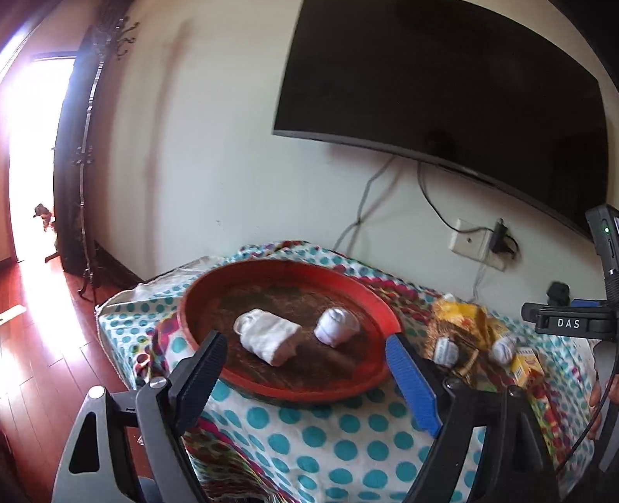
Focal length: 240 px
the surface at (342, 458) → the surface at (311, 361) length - 13.6 centimeters
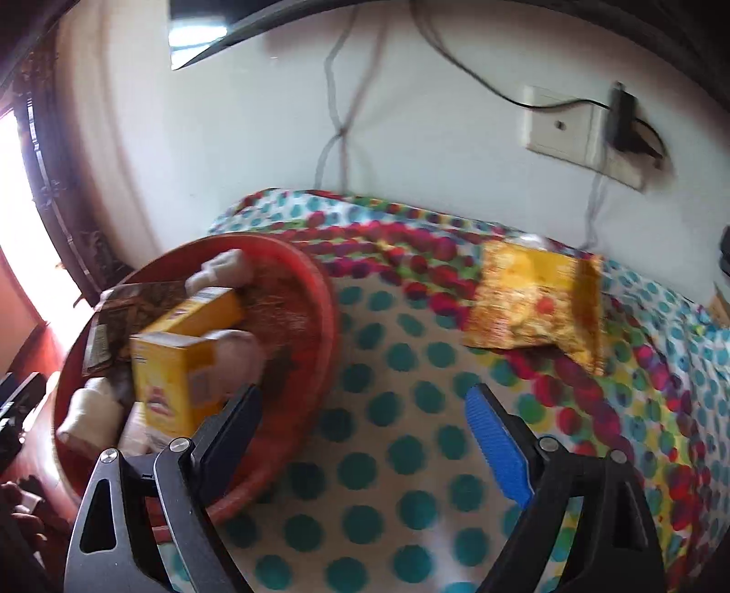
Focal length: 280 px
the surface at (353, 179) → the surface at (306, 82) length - 17.9 centimeters
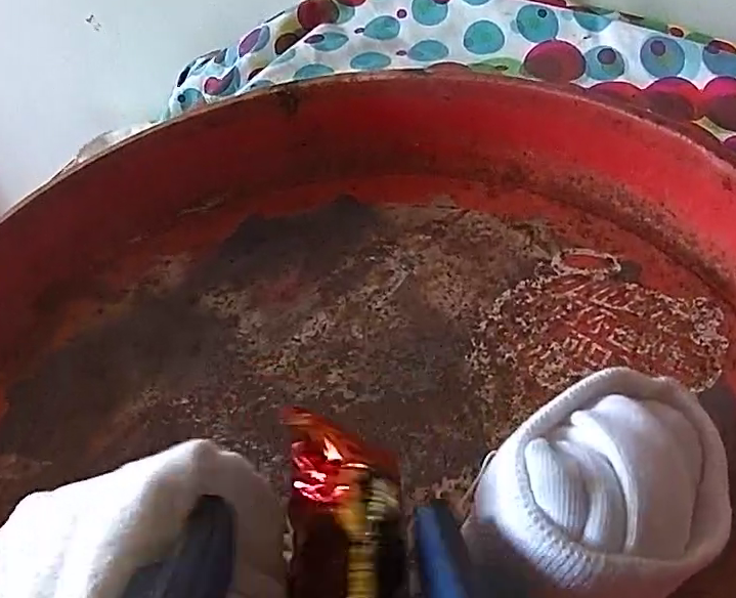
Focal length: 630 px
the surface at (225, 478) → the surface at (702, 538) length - 9.2 centimeters
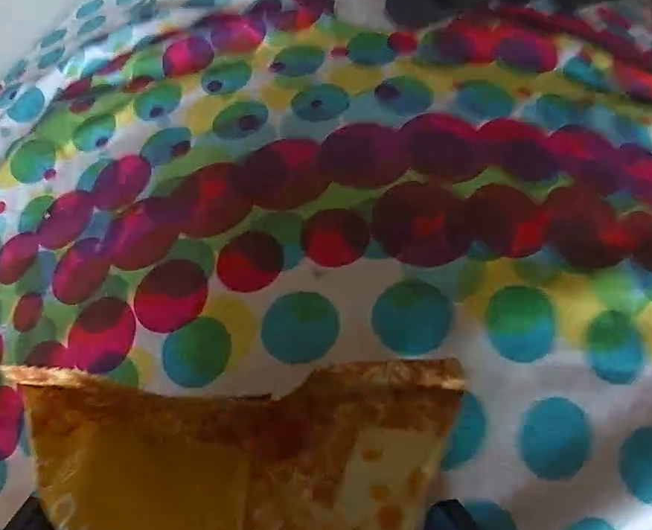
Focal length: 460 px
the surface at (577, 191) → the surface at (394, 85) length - 8.5 centimeters
